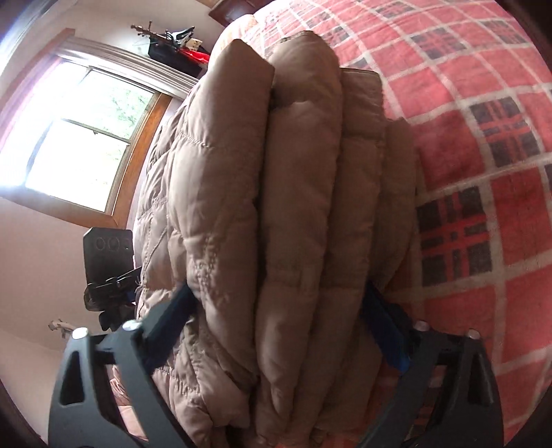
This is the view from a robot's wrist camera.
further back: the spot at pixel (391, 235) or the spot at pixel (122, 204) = the spot at pixel (122, 204)
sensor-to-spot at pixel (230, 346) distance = 0.081 m
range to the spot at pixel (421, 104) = 0.104 m
